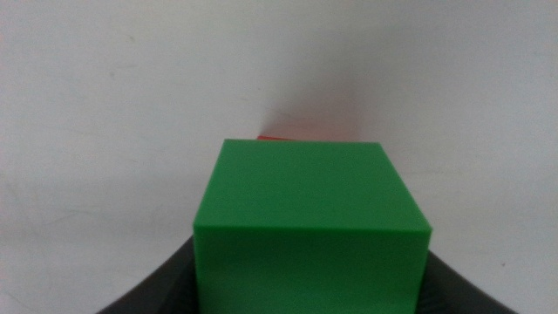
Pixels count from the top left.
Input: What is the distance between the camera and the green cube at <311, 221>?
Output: Looks like 9.5 centimeters.
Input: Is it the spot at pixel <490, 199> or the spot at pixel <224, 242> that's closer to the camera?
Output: That would be the spot at pixel <224, 242>.
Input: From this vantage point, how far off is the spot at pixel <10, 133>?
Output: Around 20.8 centimeters.
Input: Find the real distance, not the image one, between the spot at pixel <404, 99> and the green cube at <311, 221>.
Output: They're about 11.6 centimeters apart.
